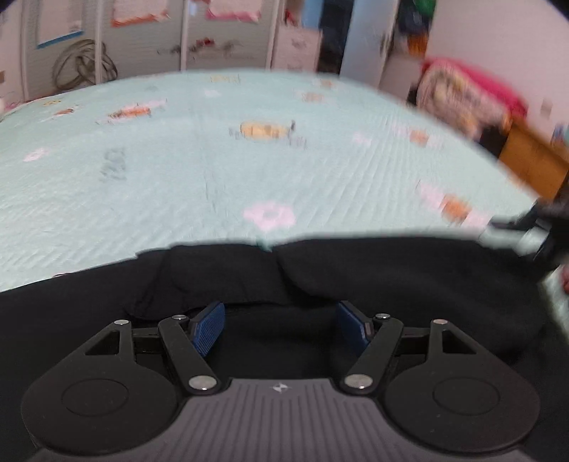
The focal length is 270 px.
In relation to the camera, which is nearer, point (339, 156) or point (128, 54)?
point (339, 156)

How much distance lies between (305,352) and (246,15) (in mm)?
2188

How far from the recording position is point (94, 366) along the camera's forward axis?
5.8 centimetres

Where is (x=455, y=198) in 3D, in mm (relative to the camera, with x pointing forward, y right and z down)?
(381, 299, -73)

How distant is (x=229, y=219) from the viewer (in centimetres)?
25.7

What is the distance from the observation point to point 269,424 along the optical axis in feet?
0.164

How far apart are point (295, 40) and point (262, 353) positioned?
228.8cm

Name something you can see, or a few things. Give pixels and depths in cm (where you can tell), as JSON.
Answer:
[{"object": "bed", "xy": [213, 177], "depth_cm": 31.0}, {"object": "black garment", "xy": [391, 277]}]

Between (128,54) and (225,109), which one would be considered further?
(128,54)

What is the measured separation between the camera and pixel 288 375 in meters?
0.129

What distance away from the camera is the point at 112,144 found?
0.357 m

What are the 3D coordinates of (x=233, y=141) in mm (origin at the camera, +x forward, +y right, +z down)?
(397, -76, -159)

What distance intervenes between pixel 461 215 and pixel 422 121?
25.95 inches

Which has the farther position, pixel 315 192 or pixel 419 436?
pixel 315 192

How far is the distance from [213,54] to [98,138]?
1.722 metres

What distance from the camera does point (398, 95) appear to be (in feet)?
6.832

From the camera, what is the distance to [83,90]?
74.0 centimetres

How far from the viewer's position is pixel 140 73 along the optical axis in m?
1.474
